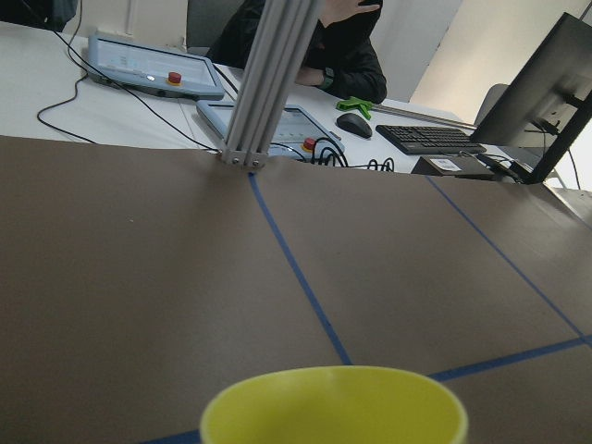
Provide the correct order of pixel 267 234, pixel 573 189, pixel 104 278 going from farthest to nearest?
pixel 573 189
pixel 267 234
pixel 104 278

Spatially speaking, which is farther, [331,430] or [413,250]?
[413,250]

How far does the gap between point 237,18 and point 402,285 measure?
1.070 m

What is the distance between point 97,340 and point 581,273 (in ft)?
2.591

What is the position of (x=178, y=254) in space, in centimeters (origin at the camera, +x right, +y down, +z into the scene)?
(-12.4, 3.3, 45.3)

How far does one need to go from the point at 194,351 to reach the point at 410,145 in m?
0.993

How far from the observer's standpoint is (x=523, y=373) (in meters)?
0.500

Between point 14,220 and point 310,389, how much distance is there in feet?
1.160

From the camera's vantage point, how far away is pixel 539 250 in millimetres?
779

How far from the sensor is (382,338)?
1.525 ft

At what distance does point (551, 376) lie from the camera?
512mm

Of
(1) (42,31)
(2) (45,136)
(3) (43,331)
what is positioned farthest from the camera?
(1) (42,31)

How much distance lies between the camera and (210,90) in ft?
3.303

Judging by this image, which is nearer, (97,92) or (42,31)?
(97,92)

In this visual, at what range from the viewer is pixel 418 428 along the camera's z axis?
19.2 centimetres

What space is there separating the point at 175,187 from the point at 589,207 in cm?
103.0

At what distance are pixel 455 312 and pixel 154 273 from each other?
0.369 m

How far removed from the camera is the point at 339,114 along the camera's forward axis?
1277 millimetres

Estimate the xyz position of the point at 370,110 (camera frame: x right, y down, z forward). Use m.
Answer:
(0.244, -0.371, 1.407)

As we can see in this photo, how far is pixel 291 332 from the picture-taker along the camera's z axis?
0.426 meters

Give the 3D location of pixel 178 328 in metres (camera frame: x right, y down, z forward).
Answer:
(-0.104, 0.094, 0.383)

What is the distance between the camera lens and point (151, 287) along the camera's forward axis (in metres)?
0.409

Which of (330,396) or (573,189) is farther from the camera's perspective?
(573,189)
